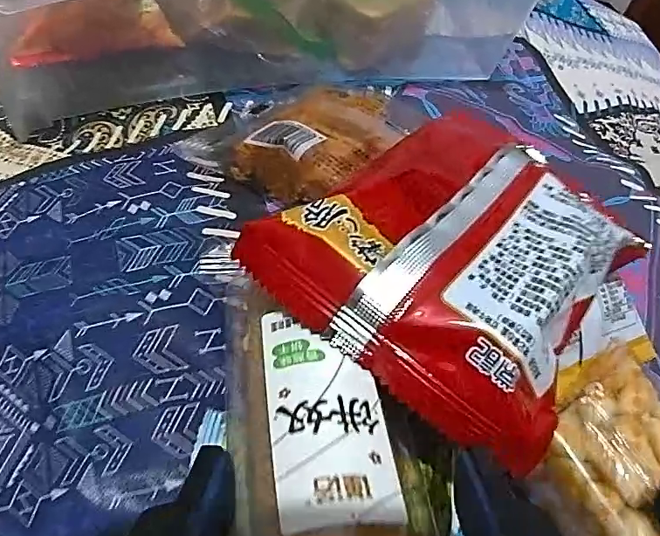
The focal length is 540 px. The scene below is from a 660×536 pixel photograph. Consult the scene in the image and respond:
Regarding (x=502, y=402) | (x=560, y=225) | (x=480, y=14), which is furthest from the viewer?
(x=480, y=14)

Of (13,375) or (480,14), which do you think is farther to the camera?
(480,14)

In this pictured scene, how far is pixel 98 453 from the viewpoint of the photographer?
0.137 metres

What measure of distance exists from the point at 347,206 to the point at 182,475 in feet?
0.279

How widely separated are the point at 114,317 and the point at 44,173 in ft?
0.280

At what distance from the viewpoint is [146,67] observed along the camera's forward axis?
0.705 ft

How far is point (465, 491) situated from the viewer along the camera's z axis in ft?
0.311

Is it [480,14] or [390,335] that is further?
[480,14]

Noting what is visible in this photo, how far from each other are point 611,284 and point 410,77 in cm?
15.0

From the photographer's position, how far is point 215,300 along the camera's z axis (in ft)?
0.570

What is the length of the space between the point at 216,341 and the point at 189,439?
0.110ft

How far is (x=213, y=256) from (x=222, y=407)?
0.057 metres

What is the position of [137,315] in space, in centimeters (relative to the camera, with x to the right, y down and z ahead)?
(-6.2, 1.4, 16.6)

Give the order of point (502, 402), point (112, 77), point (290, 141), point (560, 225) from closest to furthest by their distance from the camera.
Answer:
point (502, 402), point (560, 225), point (290, 141), point (112, 77)

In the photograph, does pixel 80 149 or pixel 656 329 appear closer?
pixel 656 329

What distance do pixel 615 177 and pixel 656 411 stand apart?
6.07 inches

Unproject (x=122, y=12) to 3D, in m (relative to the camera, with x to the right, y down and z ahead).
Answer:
(-0.081, -0.102, 0.184)

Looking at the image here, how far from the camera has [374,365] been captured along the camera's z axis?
0.380 ft

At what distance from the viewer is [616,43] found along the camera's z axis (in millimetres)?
384

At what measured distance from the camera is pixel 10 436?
13.5 centimetres

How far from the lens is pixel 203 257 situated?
18.4 centimetres

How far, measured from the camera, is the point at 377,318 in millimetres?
117

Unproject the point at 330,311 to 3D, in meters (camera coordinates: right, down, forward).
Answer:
(0.000, 0.010, 0.119)
